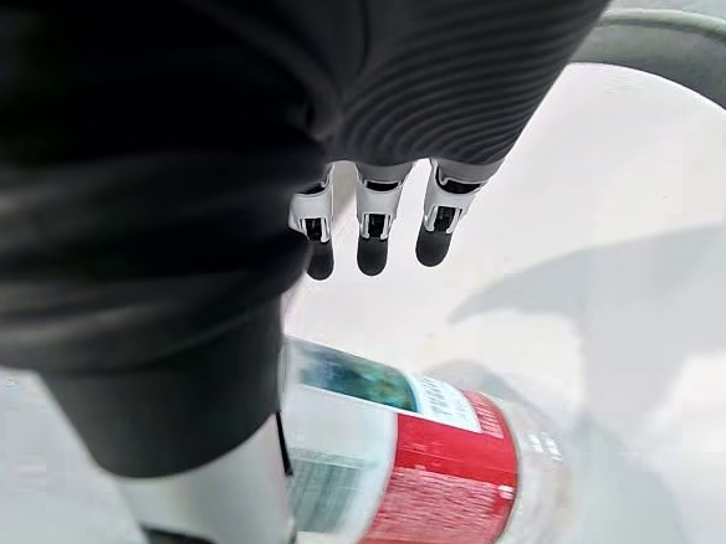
From the viewpoint of this photo, the point at <70, 463> is 9.7 cm away.
In this image, the depth of the point at <465, 453> is roughly 11.3 cm.
Measured point to point, the point at <291, 113> and the point at <265, 308> are 3.1 cm apart.
